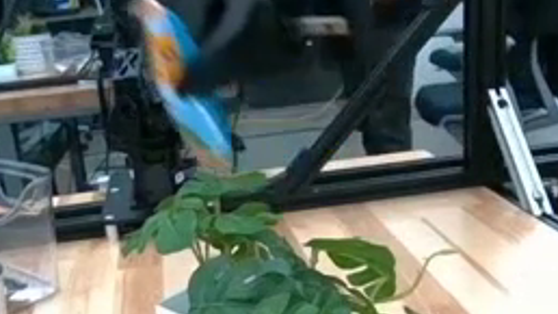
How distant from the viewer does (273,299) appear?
0.33m

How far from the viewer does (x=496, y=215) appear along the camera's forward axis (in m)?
0.70

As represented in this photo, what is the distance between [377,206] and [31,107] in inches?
53.52

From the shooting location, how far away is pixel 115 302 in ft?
1.89

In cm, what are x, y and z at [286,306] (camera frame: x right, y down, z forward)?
(0.3, 7.2, 33.0)

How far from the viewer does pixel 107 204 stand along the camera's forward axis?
756mm

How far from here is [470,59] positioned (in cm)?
76.2

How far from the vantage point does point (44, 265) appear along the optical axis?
59.9cm

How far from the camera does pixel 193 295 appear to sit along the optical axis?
347 mm

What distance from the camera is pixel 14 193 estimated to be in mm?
599

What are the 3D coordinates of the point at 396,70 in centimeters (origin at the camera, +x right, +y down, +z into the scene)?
(11.9, -8.5, 73.6)

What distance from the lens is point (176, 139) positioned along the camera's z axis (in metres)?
0.74

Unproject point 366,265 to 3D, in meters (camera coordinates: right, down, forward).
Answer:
(0.049, 0.062, 0.394)
